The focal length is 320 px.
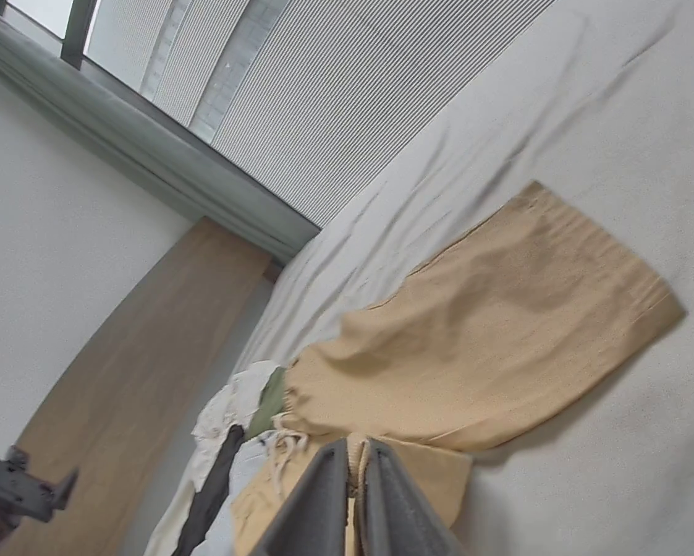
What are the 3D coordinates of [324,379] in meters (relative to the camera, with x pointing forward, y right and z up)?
(0.416, -0.030, -0.135)

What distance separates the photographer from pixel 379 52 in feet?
3.289

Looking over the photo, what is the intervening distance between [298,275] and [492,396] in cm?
101.1

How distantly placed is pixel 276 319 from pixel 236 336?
1.041 feet

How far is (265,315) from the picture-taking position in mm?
1202

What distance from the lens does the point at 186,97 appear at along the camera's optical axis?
1244 mm

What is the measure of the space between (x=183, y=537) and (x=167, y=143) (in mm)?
1368

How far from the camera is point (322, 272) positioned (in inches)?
34.89

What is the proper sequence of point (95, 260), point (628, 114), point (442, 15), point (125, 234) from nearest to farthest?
point (628, 114) < point (442, 15) < point (95, 260) < point (125, 234)

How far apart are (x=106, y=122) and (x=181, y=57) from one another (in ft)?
1.435

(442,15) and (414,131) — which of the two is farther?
(414,131)

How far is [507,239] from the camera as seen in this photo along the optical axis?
0.300 m

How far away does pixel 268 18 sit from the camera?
0.984 meters

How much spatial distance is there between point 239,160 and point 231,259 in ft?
1.517

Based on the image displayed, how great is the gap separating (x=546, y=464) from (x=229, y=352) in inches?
45.60

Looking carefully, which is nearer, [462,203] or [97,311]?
[462,203]

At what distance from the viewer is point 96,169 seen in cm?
124.9

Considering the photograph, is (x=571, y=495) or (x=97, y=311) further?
(x=97, y=311)

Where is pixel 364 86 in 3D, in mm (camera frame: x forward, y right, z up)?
(1096, 63, 718)

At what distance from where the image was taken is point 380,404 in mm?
311

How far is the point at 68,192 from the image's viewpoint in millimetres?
1100

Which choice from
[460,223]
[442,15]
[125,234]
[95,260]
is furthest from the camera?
[125,234]

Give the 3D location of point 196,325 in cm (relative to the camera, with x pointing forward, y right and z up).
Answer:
(113.2, -56.4, -17.8)
